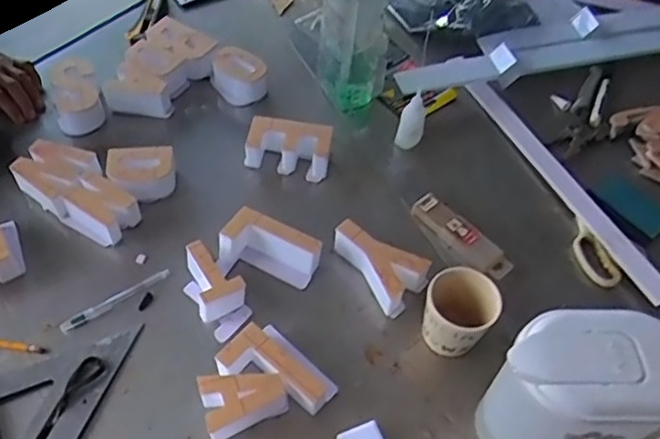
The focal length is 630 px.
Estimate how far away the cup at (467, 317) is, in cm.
68.5
